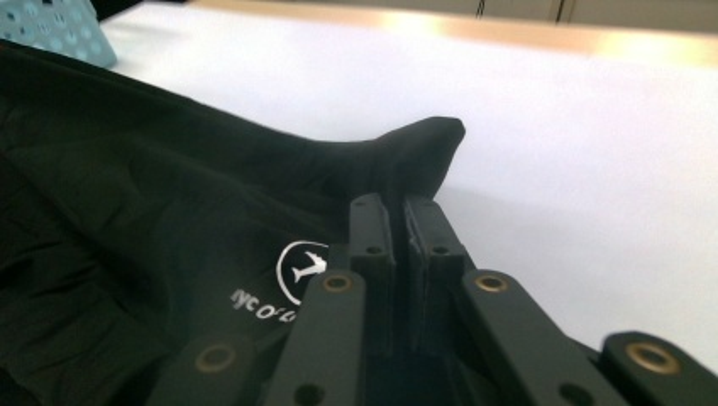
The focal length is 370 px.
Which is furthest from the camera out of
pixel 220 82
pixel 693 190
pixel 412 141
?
pixel 220 82

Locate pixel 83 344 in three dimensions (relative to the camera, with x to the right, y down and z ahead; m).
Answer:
(-0.098, 0.050, 0.130)

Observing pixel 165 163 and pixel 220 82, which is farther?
pixel 220 82

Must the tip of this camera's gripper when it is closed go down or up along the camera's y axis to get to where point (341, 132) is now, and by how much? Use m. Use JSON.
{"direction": "up", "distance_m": 0.054}

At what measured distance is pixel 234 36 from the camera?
15.81 inches

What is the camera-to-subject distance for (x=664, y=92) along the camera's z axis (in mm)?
238

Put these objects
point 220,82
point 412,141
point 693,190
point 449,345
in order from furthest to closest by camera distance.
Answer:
point 220,82 > point 693,190 > point 412,141 > point 449,345

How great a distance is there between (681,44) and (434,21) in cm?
22.2

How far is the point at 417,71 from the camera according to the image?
296 mm

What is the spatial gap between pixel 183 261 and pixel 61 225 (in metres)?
0.074

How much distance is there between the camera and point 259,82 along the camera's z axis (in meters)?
0.318

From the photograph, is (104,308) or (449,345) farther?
(104,308)

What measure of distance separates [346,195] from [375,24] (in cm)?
32.0

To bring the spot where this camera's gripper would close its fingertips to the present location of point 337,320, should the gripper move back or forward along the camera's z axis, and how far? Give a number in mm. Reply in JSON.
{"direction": "back", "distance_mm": 52}

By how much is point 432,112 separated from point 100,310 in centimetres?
21.6

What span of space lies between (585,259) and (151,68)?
405 millimetres

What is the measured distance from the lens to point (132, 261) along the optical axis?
0.160 m

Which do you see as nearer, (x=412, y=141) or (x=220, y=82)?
(x=412, y=141)

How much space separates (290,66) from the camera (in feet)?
1.087

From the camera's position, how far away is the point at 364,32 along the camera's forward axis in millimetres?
364

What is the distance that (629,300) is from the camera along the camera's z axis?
146mm

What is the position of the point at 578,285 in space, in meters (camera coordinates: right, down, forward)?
(0.092, 0.035, 0.153)

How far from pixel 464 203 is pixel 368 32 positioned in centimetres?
24.4

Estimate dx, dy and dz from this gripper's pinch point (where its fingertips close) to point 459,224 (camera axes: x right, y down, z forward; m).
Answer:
(0.042, 0.004, 0.072)

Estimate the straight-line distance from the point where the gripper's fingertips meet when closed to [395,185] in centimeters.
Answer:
2.4

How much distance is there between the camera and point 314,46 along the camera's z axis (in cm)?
35.6

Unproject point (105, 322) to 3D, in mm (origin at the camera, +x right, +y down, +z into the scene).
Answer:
(-97, 46, 140)
